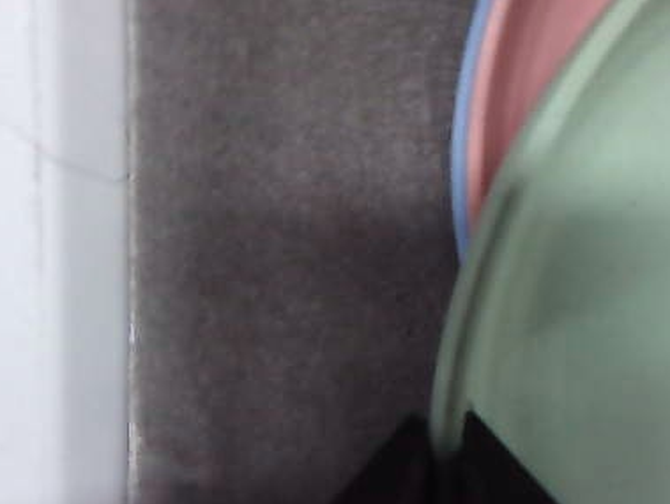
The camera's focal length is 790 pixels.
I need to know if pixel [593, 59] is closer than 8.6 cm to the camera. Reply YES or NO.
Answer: NO.
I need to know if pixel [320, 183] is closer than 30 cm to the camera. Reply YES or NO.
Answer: YES.
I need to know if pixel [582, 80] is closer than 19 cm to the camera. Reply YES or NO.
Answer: YES.
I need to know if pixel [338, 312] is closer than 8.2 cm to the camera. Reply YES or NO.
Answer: NO.
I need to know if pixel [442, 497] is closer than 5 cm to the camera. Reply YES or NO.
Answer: NO.
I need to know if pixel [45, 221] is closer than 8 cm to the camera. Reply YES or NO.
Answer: NO.
